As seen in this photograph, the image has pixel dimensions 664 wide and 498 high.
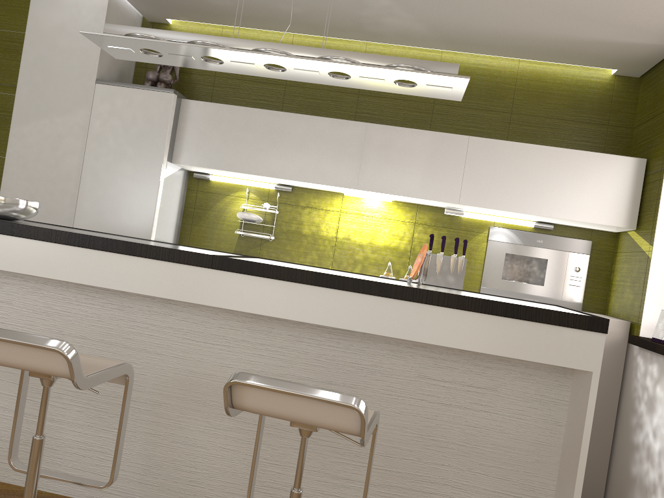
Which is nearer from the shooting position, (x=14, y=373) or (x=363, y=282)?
(x=363, y=282)

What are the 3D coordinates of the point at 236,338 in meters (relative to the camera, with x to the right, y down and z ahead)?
(-0.40, 0.37, 2.41)

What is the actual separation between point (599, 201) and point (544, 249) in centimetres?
49

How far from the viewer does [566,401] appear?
88.7 inches

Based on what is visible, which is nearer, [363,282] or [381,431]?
[363,282]

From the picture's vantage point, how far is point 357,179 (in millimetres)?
3650

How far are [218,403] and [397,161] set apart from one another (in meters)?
1.92

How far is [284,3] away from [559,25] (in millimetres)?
1602

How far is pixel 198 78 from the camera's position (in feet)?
13.5

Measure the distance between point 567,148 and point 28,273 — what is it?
9.83ft

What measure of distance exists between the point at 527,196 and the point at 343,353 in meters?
1.81

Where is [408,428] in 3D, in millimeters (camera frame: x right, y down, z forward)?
(310, 723, 2319)

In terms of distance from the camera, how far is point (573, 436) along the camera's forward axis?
2144 millimetres

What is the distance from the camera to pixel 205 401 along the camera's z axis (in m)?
2.42

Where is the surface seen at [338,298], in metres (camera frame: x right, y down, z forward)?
(0.02, 0.19, 2.16)

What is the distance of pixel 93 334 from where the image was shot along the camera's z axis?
2479 mm

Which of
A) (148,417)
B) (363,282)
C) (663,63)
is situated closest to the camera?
(363,282)

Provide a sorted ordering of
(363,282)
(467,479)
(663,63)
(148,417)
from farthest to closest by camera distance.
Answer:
(663,63) → (148,417) → (467,479) → (363,282)

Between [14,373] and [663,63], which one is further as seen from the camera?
[663,63]

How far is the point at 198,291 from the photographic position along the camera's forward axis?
7.28 ft

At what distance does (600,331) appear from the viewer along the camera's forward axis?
2.04m

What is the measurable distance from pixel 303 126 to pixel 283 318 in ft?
6.05

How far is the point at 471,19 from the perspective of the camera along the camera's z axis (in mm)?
3320
